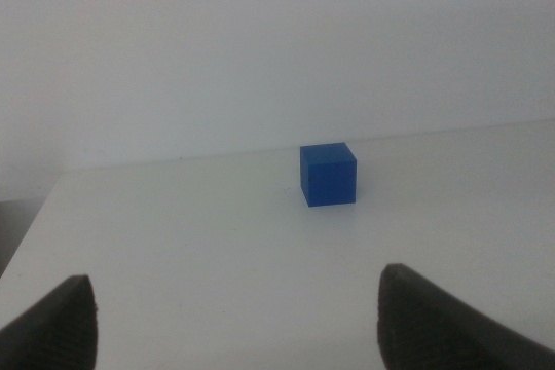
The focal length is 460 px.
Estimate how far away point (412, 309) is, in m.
0.098
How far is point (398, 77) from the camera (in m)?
0.604
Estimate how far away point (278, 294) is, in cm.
37.7
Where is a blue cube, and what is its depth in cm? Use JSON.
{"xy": [327, 159], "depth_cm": 48.2}
